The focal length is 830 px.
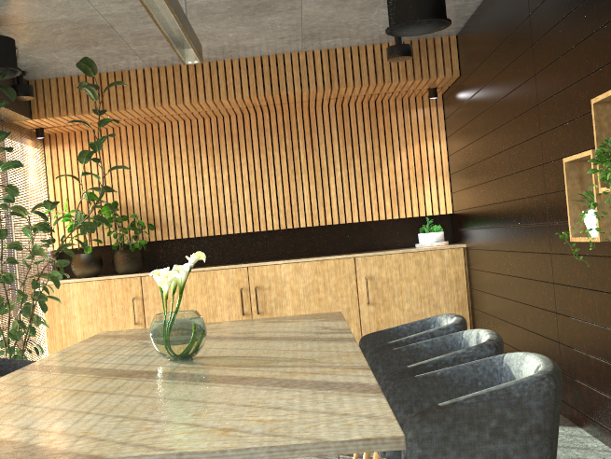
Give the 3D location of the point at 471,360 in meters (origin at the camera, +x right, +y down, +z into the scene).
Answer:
(0.77, 0.61, 3.90)

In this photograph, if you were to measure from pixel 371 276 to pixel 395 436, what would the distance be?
717cm

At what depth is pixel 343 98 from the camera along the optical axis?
384 inches

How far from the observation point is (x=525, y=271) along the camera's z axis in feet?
22.9

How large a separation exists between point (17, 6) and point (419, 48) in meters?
4.34

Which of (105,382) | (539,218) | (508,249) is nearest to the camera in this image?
(105,382)

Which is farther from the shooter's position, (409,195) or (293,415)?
(409,195)

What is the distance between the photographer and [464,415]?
2980 millimetres

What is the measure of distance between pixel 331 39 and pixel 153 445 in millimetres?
6710

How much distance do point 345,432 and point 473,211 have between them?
676 cm

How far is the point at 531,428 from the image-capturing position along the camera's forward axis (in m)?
3.01

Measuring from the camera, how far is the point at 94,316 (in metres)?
9.40

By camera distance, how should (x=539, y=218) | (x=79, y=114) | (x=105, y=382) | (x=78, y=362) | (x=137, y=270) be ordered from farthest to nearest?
1. (x=137, y=270)
2. (x=79, y=114)
3. (x=539, y=218)
4. (x=78, y=362)
5. (x=105, y=382)

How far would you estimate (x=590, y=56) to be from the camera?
5.07 meters

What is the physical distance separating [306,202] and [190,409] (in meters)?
7.24

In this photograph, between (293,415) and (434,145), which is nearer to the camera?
(293,415)

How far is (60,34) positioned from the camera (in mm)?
7240

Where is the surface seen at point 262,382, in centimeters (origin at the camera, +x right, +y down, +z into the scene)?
(-17, 61, 328)

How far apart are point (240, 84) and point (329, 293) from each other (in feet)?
8.32

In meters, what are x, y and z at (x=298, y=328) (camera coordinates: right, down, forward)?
(-0.05, 0.63, 5.20)

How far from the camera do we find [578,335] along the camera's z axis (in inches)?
226

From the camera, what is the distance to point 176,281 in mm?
4249

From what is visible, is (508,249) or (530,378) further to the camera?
(508,249)
